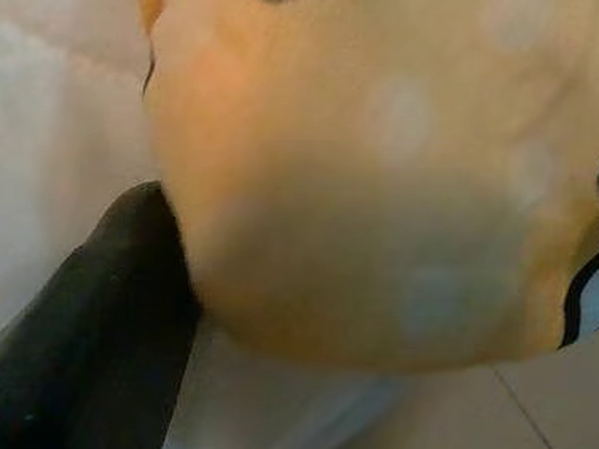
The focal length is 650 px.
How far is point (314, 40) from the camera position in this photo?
0.242 feet

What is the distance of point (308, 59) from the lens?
0.07m

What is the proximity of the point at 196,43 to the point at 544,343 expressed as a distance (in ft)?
0.23

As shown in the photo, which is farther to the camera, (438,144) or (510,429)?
(510,429)

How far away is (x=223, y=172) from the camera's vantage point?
0.08m

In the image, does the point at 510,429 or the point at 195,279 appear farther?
the point at 510,429

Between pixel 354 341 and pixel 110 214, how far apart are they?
0.04 m

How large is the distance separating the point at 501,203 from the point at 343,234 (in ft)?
0.08

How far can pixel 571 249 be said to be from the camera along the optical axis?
9.9cm

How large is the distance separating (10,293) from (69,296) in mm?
24

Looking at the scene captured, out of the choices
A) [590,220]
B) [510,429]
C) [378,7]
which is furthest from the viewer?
[510,429]

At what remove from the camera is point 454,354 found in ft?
0.33

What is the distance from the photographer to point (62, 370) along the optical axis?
0.212 feet

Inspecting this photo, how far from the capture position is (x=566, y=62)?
0.272 ft

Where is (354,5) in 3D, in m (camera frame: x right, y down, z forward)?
(0.006, -0.026, 0.074)

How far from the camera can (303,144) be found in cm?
7.6

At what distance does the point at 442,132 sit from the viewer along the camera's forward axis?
0.08 m

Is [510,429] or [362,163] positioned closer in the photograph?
[362,163]

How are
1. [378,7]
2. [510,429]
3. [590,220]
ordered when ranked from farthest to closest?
[510,429] → [590,220] → [378,7]

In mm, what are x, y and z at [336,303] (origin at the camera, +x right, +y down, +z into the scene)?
(5, 10, 87)

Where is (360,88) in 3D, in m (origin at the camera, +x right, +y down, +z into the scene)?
(0.007, -0.016, 0.077)

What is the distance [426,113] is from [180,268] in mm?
36
